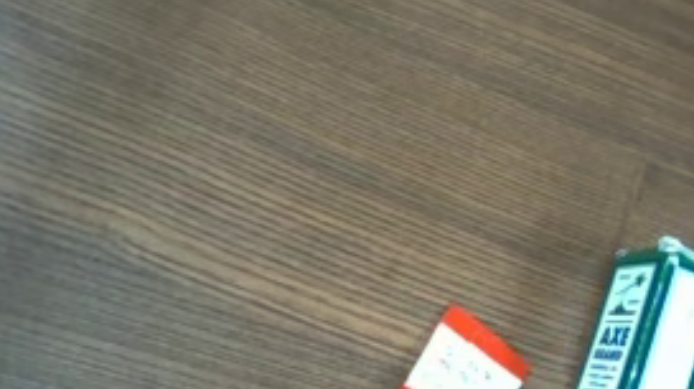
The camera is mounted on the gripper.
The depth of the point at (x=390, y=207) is 27.6 centimeters.
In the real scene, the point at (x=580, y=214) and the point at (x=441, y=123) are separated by 6.0 centimeters, point to point.
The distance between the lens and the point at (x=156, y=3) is 27.3 centimeters.
